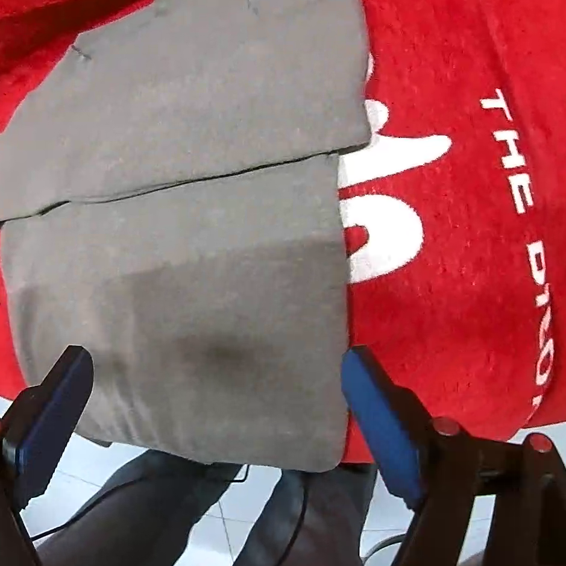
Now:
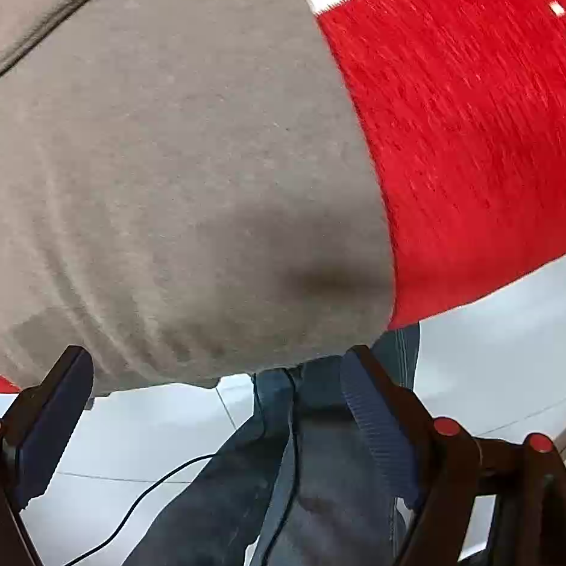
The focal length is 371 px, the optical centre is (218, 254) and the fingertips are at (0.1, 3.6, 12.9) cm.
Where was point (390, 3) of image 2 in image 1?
[404, 287]
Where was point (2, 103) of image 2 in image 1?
[91, 227]
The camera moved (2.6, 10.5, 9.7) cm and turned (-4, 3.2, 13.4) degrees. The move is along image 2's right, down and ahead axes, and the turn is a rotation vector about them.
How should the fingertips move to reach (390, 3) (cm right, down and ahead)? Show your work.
Same point in image 1: (404, 287)
Lens distortion: too large to triangulate
Depth ≈ 13.8 cm
Right of the camera ≈ 8.5 cm
Down from the camera ≈ -12.4 cm
Offset = (right, down, depth) − fingertips = (8.5, -12.4, 13.8) − (0.1, 3.6, 12.9) = (8.4, -16.0, 0.9) cm
Would closing now pinch that exact spot? no
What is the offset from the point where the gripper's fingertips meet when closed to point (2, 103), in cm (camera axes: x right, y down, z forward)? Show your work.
Same point in image 1: (91, 227)
Lens distortion: too large to triangulate
Depth ≈ 24.4 cm
Right of the camera ≈ -17.5 cm
Down from the camera ≈ -12.2 cm
Offset = (right, down, depth) − fingertips = (-17.5, -12.2, 24.4) − (0.1, 3.6, 12.9) = (-17.6, -15.8, 11.5) cm
Would closing now pinch that exact spot? no
